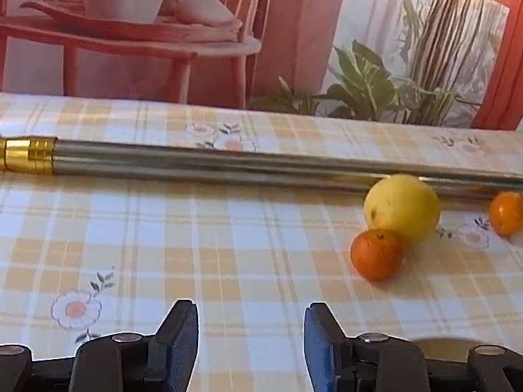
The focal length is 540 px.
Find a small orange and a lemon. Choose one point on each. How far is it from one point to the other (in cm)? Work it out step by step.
Small orange: pixel (378, 250), depth ≈ 36.1 cm
Lemon: pixel (402, 204), depth ≈ 37.9 cm
Offset in the image plane ≈ 3.8 cm
Depth offset = 37.9 - 36.1 = 1.8 cm
Distance = sqrt(offset in the image plane^2 + depth offset^2) = sqrt(3.8^2 + 1.8^2) = 4.2 cm
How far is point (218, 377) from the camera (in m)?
0.29
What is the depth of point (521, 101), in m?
0.88
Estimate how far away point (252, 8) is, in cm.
79.6
